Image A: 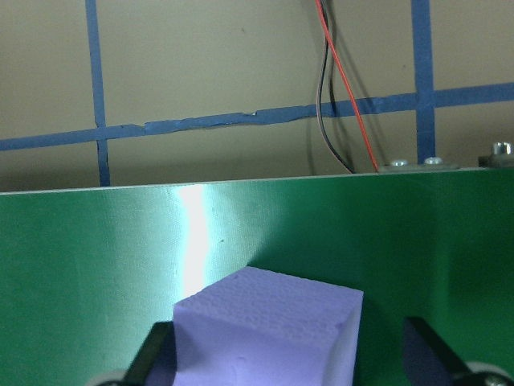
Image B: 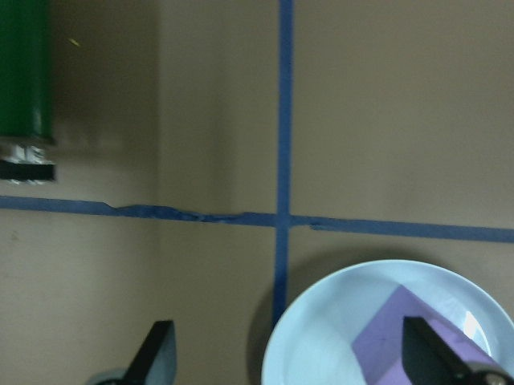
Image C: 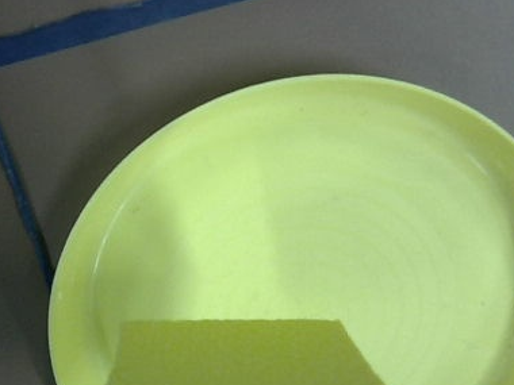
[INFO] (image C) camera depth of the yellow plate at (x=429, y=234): 9.6 in
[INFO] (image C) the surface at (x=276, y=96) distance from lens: 8.5 in
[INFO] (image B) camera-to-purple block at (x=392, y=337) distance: 10.1 in
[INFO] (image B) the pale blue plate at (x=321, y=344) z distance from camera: 10.9 in
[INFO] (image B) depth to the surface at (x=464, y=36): 10.1 in
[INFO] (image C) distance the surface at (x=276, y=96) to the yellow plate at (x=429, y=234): 3.2 in
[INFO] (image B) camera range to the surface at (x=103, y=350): 11.7 in
